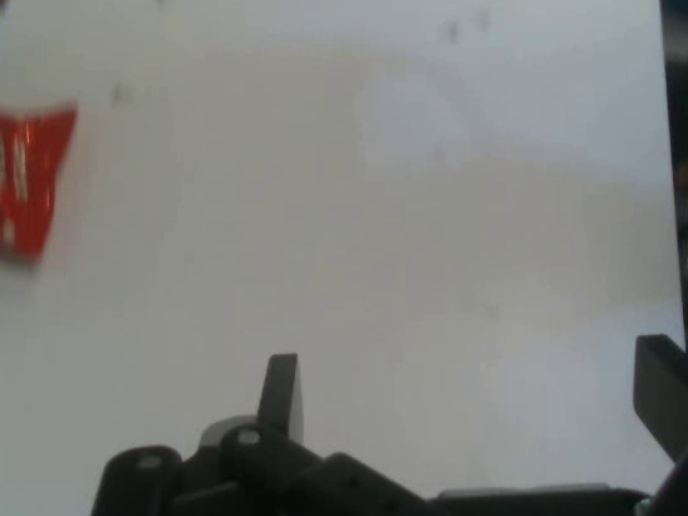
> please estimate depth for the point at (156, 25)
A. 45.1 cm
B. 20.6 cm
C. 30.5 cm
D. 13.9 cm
A.
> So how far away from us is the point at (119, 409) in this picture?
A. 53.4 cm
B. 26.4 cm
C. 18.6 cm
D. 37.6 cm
D.
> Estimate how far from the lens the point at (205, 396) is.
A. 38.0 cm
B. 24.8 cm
A.
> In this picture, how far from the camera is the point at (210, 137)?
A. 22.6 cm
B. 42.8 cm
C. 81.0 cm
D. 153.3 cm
B.
